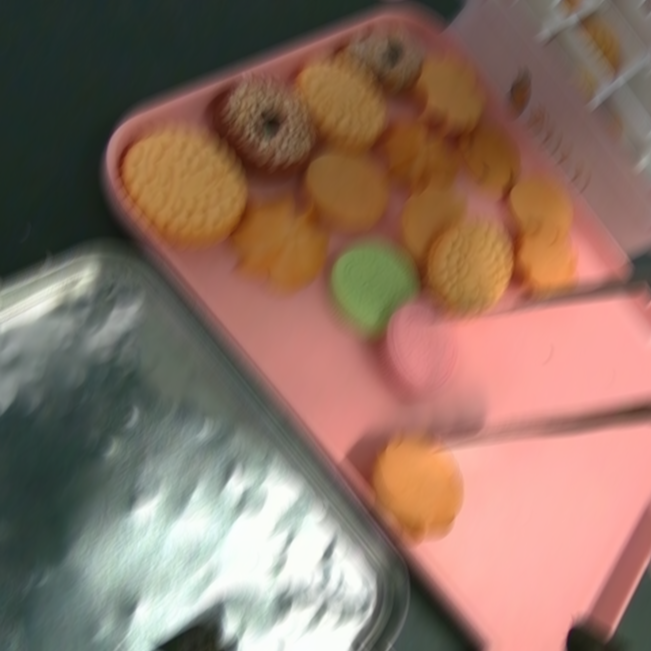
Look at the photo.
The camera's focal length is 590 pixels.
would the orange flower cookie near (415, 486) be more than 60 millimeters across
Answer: No
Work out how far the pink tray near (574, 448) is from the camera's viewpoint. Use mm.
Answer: 303
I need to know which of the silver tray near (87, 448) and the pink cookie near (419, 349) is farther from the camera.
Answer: pink cookie
